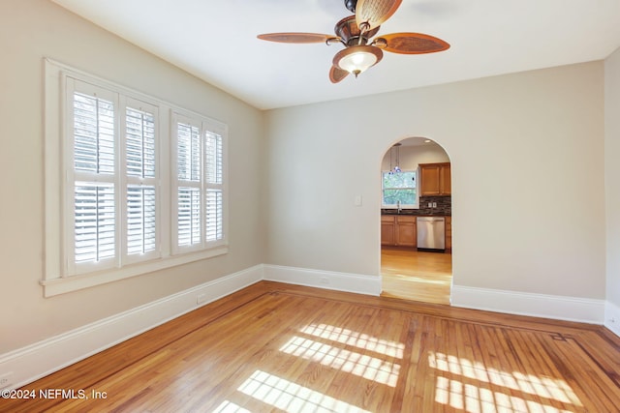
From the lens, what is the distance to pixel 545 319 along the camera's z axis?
2.92 m

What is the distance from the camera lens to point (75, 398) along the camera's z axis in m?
1.74

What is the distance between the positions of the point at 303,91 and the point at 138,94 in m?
1.96

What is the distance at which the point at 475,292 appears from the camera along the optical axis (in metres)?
3.24

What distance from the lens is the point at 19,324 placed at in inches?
73.0

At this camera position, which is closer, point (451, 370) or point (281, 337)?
point (451, 370)

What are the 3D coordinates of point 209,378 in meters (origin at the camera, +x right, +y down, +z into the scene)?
(-0.74, 1.27, 1.96)

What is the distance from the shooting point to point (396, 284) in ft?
13.6

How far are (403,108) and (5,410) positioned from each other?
14.7 feet

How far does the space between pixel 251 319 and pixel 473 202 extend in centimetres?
297

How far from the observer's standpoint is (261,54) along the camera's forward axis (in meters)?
2.69

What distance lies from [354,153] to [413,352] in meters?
2.58

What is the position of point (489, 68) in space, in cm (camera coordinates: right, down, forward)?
(199, -153, 295)

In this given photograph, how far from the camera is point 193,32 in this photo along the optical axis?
2355mm

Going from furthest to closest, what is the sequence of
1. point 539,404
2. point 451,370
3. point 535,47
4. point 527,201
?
1. point 527,201
2. point 535,47
3. point 451,370
4. point 539,404

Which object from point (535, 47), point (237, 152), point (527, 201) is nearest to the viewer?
point (535, 47)

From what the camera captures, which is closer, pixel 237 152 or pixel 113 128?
pixel 113 128

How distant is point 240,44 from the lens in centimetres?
253

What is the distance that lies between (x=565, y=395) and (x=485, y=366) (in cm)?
46

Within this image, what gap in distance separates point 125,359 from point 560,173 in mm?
4620

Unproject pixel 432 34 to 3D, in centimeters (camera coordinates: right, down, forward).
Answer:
(108, -152, 235)

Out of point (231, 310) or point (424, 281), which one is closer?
point (231, 310)

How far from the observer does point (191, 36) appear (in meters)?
2.41
